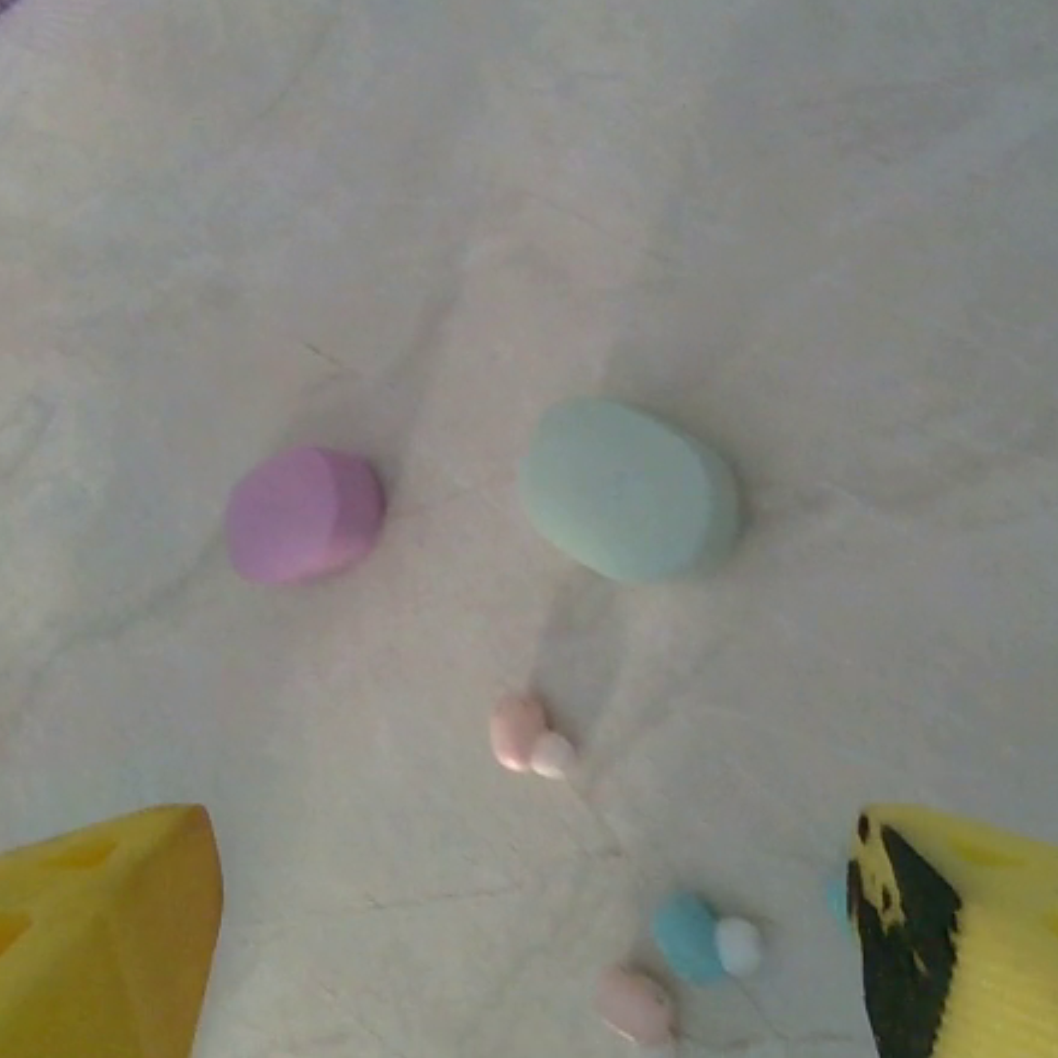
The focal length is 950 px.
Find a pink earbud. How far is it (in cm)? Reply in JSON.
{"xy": [530, 734], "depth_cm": 26.8}
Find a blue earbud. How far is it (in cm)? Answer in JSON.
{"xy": [696, 934], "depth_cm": 23.1}
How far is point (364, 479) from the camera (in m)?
0.311
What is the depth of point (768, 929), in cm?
23.1
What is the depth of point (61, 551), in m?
0.448
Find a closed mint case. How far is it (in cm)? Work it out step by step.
Pixel: (628, 489)
Edge pixels: (529, 446), (731, 547)
Size in pixels = √((731 − 529)² + (547 − 446)²) = 226 px
Physical size ≈ 5.9 cm
Distance = focal length × physical size / size in pixels = 950 × 5.9 / 226 = 24.8 cm
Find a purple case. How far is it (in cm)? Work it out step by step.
Pixel: (304, 513)
Edge pixels: (305, 448), (305, 580)
Size in pixels = 580 − 448 = 132 px
Physical size ≈ 4.3 cm
Distance = focal length × physical size / size in pixels = 950 × 4.3 / 132 = 30.9 cm
